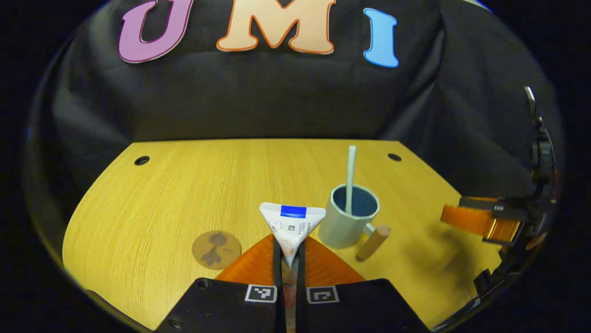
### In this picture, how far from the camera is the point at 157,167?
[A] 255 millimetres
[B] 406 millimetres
B

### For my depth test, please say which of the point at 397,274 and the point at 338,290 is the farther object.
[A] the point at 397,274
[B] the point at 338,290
A

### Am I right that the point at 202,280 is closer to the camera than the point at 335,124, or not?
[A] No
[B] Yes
B

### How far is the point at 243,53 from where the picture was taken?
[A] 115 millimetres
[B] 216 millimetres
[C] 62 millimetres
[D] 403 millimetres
D

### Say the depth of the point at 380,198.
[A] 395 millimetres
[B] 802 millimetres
A

